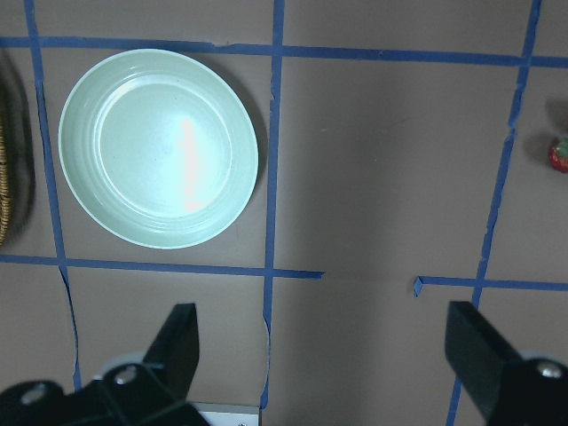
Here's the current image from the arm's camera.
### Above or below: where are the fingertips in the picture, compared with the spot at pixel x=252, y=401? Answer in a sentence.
The fingertips appear above the spot at pixel x=252, y=401 in the picture.

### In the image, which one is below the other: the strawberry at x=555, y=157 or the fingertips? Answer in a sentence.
In the image, the fingertips are below the strawberry at x=555, y=157.

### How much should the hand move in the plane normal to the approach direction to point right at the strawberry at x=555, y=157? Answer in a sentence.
To line the gripper up with the strawberry at x=555, y=157 in its own frame, it should move 0.240 metres to the right and 0.039 metres up.

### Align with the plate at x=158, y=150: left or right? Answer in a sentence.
With respect to the fingers, the plate at x=158, y=150 is located on the left.

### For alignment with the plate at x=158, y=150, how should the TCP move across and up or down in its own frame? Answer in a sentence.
The alignment correction needed for the plate at x=158, y=150 in gripper coordinates is 0.153 metres to the left and 0.045 metres up.

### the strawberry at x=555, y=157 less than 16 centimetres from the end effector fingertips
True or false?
False

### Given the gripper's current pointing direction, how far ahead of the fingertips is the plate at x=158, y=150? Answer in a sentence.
The approach depth from the fingertips to the plate at x=158, y=150 is about 0.276 metres.

